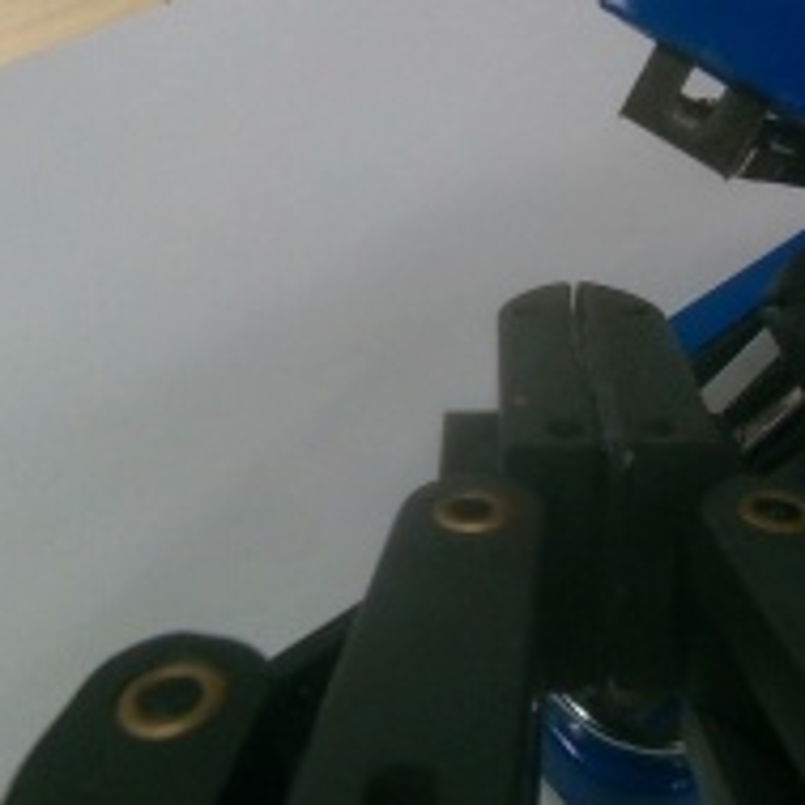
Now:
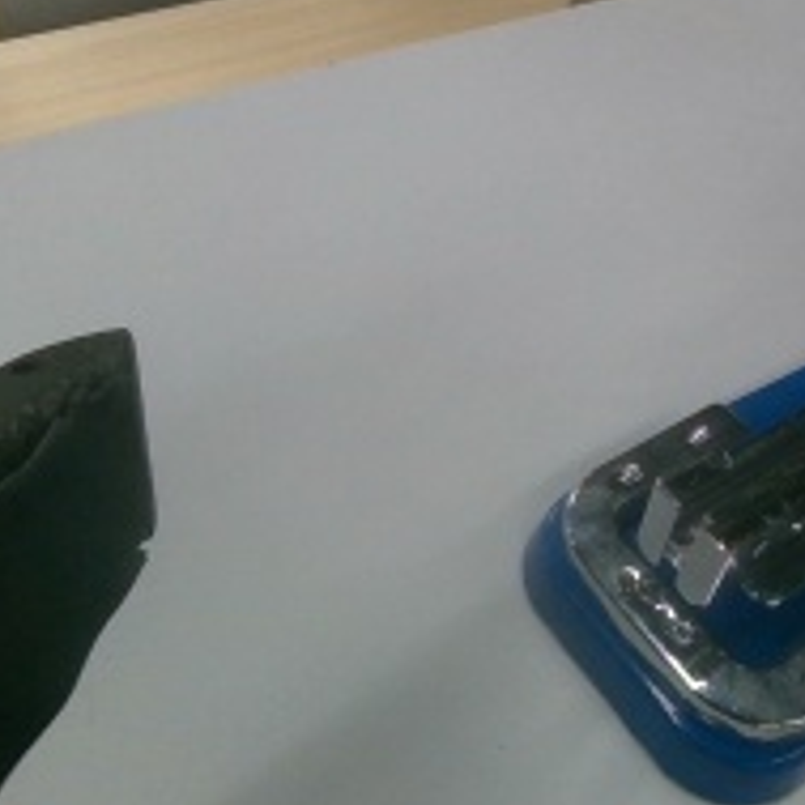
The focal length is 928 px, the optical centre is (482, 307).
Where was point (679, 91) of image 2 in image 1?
out of view
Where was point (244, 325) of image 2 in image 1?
[73, 334]
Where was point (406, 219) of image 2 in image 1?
[257, 177]
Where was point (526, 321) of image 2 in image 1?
[396, 278]
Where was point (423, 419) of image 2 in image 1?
[282, 415]
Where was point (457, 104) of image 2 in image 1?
[312, 31]
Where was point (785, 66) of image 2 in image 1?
out of view
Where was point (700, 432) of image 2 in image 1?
hidden
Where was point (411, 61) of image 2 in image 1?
out of view
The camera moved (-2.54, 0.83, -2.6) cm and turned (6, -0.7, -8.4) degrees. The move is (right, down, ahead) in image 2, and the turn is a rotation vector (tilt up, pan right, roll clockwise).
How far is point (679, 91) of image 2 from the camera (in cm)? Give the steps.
Same point in image 1: out of view, so can't triangulate
Depth ≈ 30.0 cm
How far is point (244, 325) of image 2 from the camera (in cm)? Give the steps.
Same point in image 1: (73, 334)
Lens distortion: small
With the camera's turn undone = (73, 334) rotated by (-6, 0.7, 8.4) degrees = (78, 372)
Shift in x = 78 - 244 = -166 px
Pixels from centre = 78 - 482 = -404 px
Depth = (focal length · move right - pixels from centre · move ahead) / shift = (928 · (-2.54) - (-404) · (-2.6)) / (-166) = (-2357.12 - 1050.4) / (-166) = -3407.52 / (-166) = 20.5 cm
